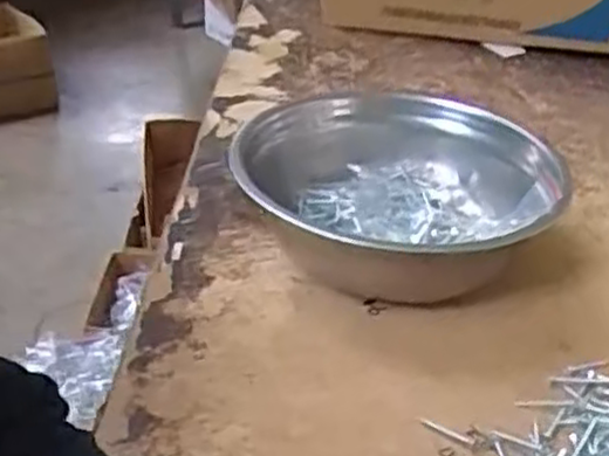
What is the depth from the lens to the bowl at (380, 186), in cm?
55.5
